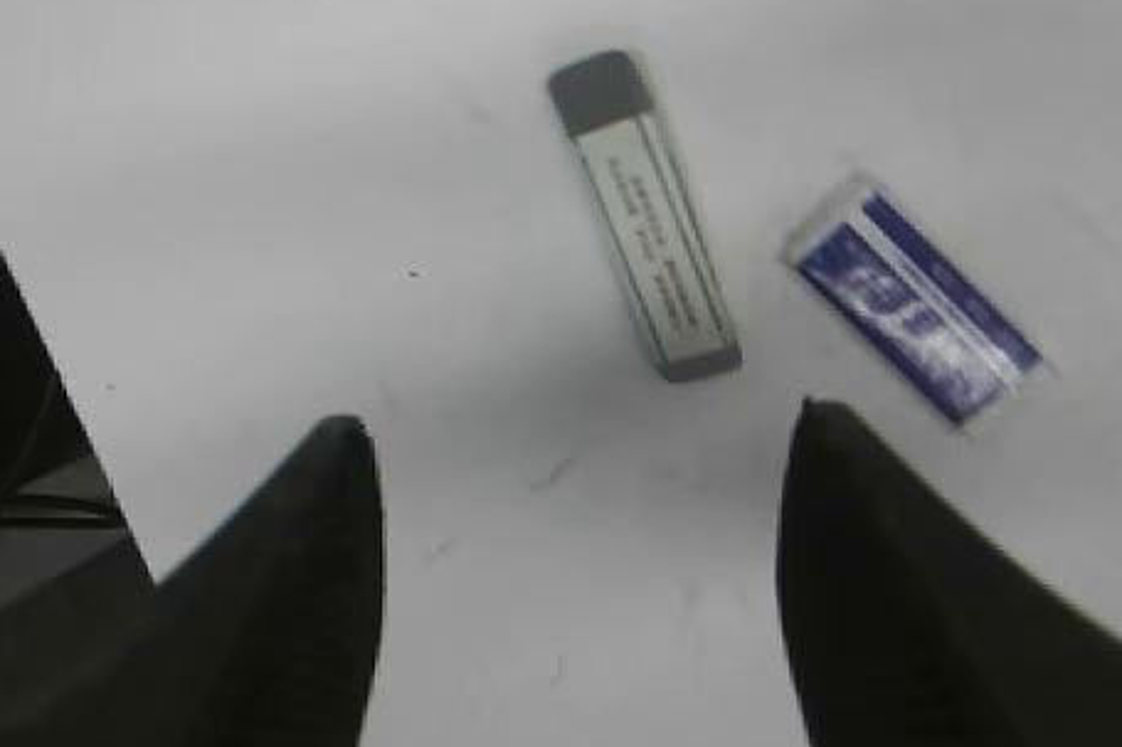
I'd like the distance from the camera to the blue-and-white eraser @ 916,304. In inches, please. 8.4 inches
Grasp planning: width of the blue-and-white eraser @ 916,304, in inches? 0.8 inches
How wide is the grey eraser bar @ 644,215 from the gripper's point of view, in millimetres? 17 millimetres
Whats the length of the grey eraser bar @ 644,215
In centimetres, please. 6.4 centimetres
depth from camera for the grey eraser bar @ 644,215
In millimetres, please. 215 millimetres
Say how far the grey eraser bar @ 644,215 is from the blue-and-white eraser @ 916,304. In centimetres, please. 5.0 centimetres
